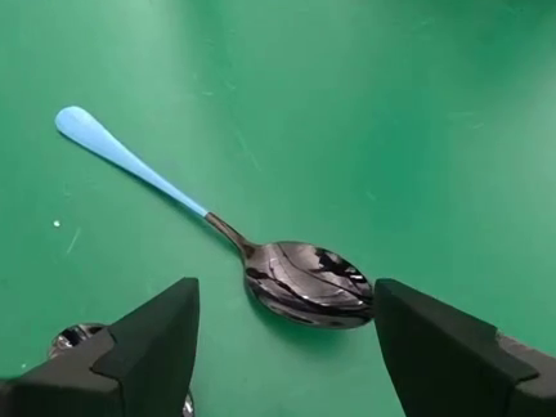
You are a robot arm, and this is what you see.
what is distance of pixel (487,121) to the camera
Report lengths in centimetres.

28.1cm

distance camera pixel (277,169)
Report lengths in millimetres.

237mm

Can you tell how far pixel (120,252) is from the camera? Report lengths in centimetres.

19.7cm

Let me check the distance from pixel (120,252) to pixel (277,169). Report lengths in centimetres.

9.6cm

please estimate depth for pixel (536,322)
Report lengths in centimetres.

20.9cm

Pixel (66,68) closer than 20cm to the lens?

no

